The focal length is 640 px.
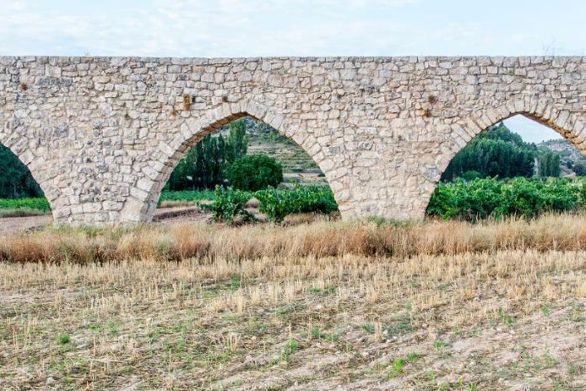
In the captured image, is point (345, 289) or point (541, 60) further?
point (541, 60)

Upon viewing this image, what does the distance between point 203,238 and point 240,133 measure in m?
19.4

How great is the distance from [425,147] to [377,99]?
1160mm

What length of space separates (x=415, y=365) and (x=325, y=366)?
1.98 feet

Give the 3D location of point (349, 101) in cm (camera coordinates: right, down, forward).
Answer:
(98, -160, 1092)

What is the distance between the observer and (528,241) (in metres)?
8.68

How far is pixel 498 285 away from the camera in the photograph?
642 centimetres

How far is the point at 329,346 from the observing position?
15.6 ft

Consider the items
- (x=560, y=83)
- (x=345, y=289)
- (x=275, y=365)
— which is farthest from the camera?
(x=560, y=83)

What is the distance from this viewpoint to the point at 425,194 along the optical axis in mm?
10861

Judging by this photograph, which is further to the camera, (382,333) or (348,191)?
(348,191)

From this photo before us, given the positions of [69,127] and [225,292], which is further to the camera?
[69,127]

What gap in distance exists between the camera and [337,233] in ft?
29.6

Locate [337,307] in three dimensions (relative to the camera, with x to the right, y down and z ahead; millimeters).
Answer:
(412, 1022, 5897)

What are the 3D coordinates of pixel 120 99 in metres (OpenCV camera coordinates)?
(-2.88, -1.64, 11.39)

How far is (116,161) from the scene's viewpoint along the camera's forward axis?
37.6ft

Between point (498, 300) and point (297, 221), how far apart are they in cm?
699

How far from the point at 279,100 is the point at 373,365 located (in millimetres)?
7344

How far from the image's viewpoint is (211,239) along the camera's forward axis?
924cm

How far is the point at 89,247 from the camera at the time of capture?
919cm

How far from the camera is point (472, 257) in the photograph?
7985 mm

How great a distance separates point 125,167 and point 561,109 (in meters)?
7.52

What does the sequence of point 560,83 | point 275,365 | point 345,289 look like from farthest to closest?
point 560,83 → point 345,289 → point 275,365
